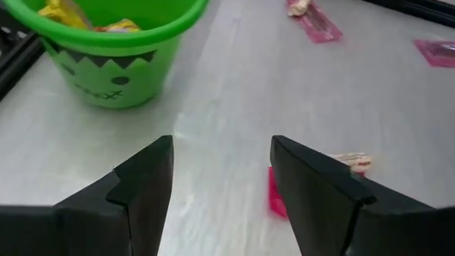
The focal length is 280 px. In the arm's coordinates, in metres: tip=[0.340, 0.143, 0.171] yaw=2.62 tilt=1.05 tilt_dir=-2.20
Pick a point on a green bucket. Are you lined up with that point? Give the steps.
Green bucket: at (106, 25)
Spot straight below the gripper: (175, 252)
Gap right in the image ≈ -0.103 m
Gap up in the image ≈ 0.235 m
Image right, in the arm's axes = (cos(yaw), sin(yaw)) = (cos(2.62), sin(2.62)) = (-0.867, 0.498)
Image up, in the arm's axes = (-sin(yaw), cos(yaw)) = (-0.498, -0.867)
Move = gap right × image right + gap up × image up = -0.103 × (-0.867, 0.498) + 0.235 × (-0.498, -0.867) = (-0.028, -0.255) m
Goal = tip + move = (0.340, 0.143) + (-0.028, -0.255) = (0.312, -0.112) m
Distance to move = √((-0.028)² + (-0.255)²) = 0.257 m
Lined up (within 0.02 m)? 0.257 ≥ 0.02, so no
